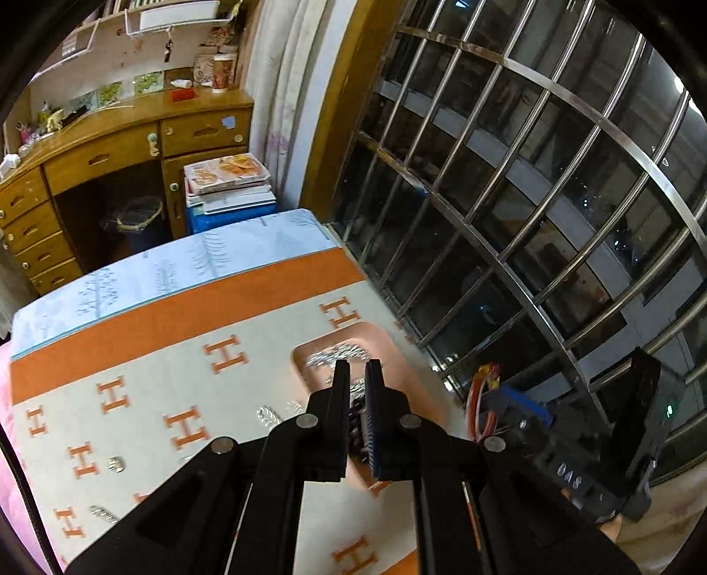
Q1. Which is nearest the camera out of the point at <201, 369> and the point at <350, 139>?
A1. The point at <201, 369>.

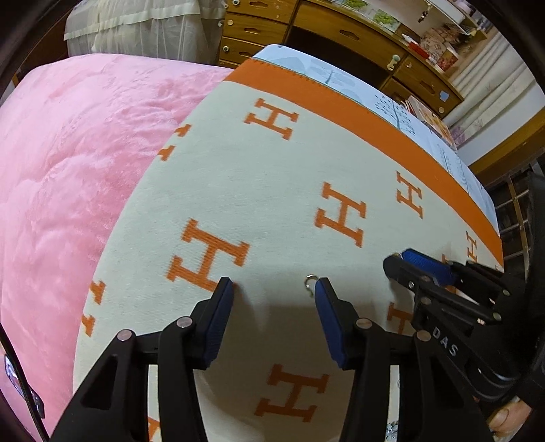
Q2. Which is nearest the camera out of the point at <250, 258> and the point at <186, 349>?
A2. The point at <186, 349>.

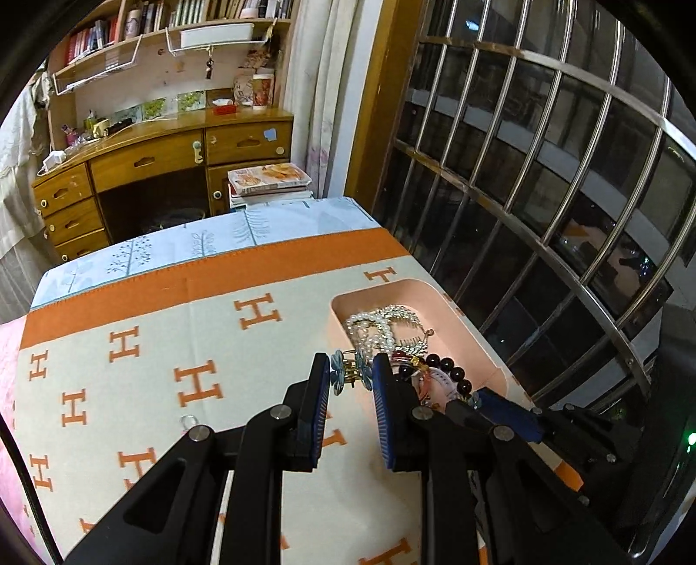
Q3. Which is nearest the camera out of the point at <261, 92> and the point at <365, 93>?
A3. The point at <365, 93>.

